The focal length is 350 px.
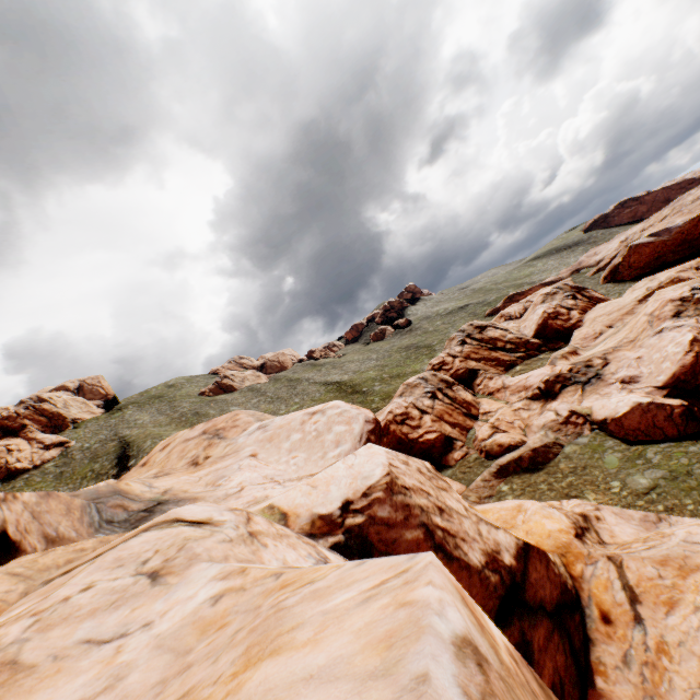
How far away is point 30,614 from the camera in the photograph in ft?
19.4

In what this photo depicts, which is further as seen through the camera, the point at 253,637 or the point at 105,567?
the point at 105,567

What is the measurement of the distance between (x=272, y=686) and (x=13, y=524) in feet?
39.6

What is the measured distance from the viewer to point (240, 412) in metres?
25.4

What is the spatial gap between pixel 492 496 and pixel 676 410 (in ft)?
48.6

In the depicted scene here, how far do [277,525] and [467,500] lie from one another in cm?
2404

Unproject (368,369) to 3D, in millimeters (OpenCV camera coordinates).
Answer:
(3980, 4221, 77188)

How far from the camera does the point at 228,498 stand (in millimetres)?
14344

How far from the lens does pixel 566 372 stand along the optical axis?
37219 millimetres

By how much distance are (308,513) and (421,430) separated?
2857cm

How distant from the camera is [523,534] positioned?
55.6 ft

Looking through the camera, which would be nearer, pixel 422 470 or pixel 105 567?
pixel 105 567

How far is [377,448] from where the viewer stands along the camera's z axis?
45.7ft

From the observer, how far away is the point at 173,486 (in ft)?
56.1

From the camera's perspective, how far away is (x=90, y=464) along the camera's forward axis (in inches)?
2544

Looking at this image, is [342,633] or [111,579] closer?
[342,633]

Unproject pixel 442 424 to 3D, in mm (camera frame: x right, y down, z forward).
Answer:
(10067, 8161, 38125)

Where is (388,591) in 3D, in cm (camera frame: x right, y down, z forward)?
(32, 201, 291)

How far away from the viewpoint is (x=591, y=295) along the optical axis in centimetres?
5372

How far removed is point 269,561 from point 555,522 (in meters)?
15.9

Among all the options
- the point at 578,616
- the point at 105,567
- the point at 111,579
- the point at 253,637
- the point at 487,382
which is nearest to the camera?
the point at 253,637

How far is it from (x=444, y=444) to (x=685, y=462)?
60.5 feet

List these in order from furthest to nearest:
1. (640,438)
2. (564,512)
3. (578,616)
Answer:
(640,438), (564,512), (578,616)
